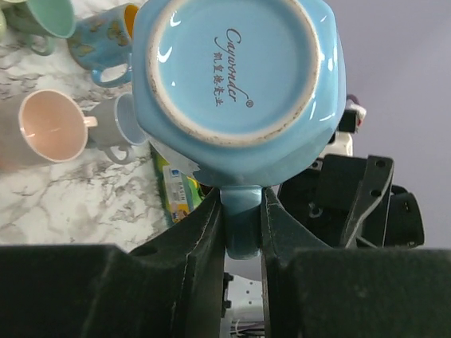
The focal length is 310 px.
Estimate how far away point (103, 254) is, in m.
0.034
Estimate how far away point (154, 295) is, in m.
0.050
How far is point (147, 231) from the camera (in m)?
0.619
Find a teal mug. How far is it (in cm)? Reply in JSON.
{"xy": [46, 15], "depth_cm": 43.6}
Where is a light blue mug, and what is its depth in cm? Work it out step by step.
Position in the image: (240, 70)
Edges: (162, 155), (336, 34)
Apparent size = √((336 − 162)² + (155 − 34)²) = 212 px
Actual size ≈ 6.8 cm
Depth = focal length × actual size ÷ apparent size = 310 × 6.8 ÷ 212 = 9.9 cm
